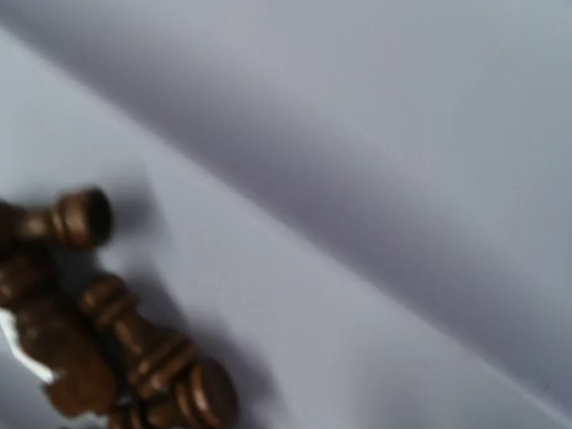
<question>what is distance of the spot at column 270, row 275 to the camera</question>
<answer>Looks like 12.8 cm.</answer>
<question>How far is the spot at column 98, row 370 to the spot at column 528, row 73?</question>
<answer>The distance is about 10.8 cm.</answer>
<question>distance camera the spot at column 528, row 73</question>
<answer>Roughly 12.6 cm.</answer>
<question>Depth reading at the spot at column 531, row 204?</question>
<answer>It's 12.5 cm away.</answer>
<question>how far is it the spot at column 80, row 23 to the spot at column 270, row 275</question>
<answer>7.1 cm</answer>
